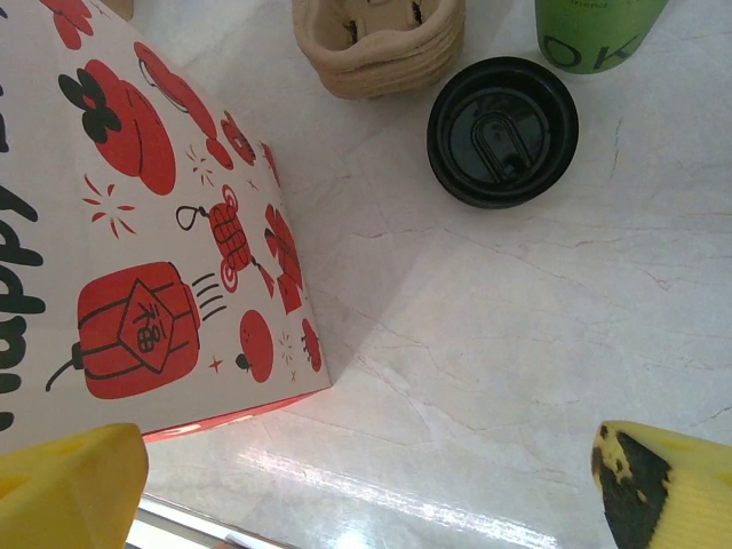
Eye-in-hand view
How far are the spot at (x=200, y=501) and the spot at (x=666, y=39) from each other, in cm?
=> 47.3 cm
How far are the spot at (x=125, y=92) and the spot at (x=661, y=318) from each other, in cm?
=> 31.4 cm
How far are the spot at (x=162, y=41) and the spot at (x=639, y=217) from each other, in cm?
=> 44.3 cm
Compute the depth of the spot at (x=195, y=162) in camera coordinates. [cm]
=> 22.2 cm
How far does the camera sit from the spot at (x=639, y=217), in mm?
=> 284 mm
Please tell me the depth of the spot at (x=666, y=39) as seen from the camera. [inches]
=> 11.5 in
